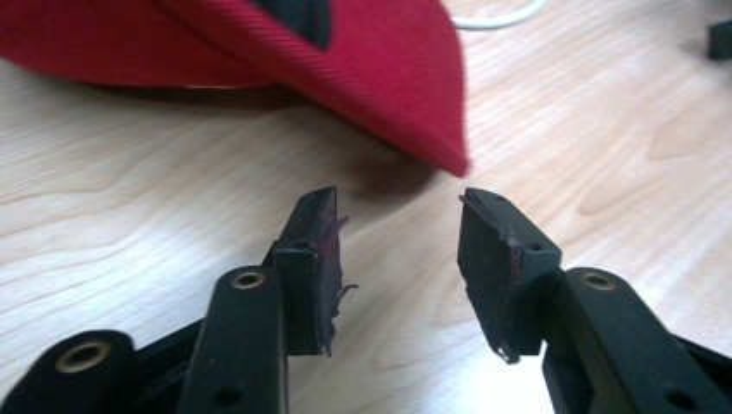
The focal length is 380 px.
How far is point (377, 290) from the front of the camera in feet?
0.475

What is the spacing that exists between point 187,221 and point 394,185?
0.286 feet

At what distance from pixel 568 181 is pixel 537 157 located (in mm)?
18

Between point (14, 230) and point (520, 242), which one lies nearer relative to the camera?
point (520, 242)

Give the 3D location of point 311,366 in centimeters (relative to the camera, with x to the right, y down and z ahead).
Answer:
(-1.9, 5.5, 13.0)

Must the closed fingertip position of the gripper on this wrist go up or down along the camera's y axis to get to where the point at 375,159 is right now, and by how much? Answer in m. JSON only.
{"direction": "up", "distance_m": 0.024}

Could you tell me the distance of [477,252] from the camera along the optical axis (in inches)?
3.63

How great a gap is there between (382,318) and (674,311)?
0.124m

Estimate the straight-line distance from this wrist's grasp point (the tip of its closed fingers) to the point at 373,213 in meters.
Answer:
0.049

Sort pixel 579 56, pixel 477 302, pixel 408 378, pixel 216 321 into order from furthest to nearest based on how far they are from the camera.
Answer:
pixel 579 56, pixel 408 378, pixel 477 302, pixel 216 321

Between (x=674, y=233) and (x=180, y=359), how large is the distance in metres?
0.207

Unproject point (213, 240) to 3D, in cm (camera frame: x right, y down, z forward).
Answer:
(-6.0, 1.3, 14.6)

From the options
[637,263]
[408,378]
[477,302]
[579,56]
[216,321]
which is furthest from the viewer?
[579,56]

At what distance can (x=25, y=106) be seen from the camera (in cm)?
16.3

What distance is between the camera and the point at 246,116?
17.5cm

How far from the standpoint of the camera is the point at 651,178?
7.37 inches

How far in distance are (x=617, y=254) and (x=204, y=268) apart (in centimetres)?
17.4

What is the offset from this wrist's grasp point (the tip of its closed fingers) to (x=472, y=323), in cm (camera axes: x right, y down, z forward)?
(3.1, 4.3, 3.2)

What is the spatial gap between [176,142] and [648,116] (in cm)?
24.5

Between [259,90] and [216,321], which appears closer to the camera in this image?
[216,321]

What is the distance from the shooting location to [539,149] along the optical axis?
0.187m

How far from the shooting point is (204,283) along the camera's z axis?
0.138 m

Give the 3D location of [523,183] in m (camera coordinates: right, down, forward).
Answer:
(0.074, -0.011, 0.176)

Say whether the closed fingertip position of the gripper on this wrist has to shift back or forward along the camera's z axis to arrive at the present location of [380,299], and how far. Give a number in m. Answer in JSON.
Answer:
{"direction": "forward", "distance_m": 0.032}

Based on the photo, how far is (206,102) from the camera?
17.6 centimetres

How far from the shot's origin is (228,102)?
177 millimetres
